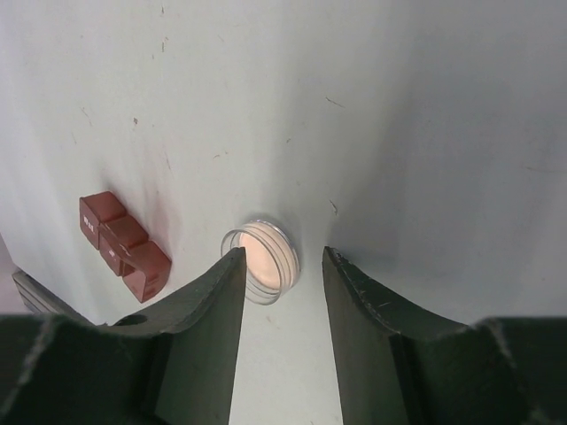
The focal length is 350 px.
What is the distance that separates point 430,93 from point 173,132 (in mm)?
139

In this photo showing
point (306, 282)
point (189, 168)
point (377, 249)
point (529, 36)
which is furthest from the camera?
point (189, 168)

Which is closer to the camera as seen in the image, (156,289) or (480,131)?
(480,131)

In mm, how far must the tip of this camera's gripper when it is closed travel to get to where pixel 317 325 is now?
48

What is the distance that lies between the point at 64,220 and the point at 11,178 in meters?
0.153

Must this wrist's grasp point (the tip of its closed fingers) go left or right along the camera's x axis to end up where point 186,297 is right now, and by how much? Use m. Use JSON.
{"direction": "left", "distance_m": 0.025}

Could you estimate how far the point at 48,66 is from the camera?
0.868 feet

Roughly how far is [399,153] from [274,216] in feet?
0.226

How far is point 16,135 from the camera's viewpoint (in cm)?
37.2

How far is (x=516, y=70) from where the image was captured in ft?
0.296

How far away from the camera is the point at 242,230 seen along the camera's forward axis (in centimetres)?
17.7

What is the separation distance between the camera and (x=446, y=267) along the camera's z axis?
121 mm

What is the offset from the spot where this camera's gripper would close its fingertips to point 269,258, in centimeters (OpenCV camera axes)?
(-0.8, 0.5, 2.3)

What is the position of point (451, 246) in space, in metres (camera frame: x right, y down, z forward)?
(0.056, 0.011, 0.117)

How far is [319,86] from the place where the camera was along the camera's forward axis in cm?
12.7

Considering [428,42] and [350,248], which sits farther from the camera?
[350,248]

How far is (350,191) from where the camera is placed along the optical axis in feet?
0.441

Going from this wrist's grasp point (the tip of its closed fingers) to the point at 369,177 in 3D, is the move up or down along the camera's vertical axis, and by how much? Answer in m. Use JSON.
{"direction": "up", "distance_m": 0.031}

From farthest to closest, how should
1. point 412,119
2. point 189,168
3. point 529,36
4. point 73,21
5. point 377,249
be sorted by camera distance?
point 73,21 → point 189,168 → point 377,249 → point 412,119 → point 529,36

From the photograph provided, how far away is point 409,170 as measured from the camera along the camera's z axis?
0.384 feet

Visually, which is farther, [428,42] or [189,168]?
[189,168]

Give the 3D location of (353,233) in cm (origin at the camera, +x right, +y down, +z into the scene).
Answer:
(2.7, 0.7, 14.0)

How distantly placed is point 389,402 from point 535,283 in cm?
7.1

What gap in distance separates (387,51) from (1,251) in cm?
82.7

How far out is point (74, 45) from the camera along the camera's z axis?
22.8cm

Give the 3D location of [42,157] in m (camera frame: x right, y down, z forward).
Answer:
(-0.244, -0.058, 0.342)

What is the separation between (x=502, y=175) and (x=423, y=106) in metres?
0.031
